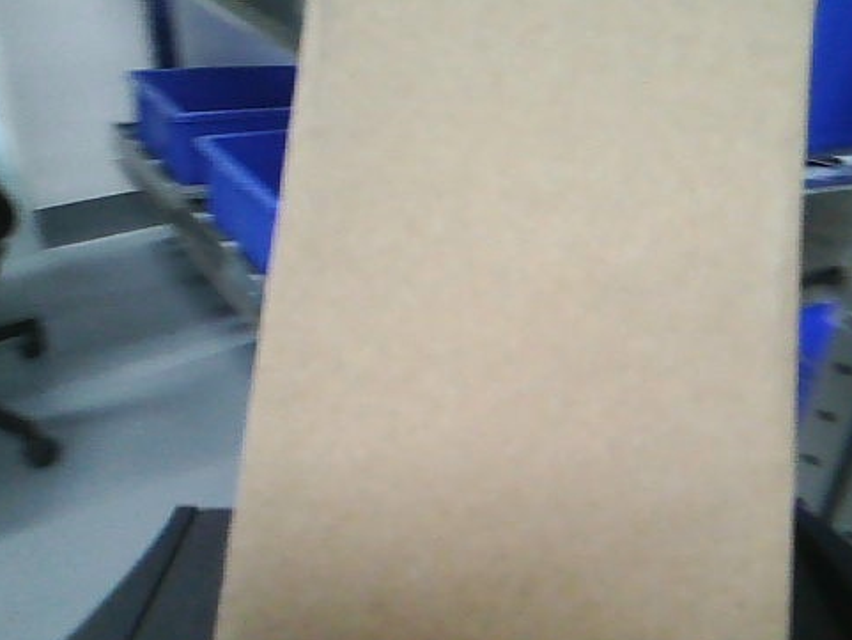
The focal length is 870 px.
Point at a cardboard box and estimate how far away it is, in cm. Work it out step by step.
Position in the image: (528, 335)
Opposite edges: (260, 340), (794, 363)
Apparent size = √((794 - 260)² + (363 - 340)²) = 534 px
Physical size ≈ 4.9 cm
Distance from the camera = focal length · physical size / apparent size = 870 · 4.9 / 534 = 8.0 cm
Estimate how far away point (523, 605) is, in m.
0.076
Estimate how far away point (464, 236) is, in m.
0.082
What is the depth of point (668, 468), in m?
0.078
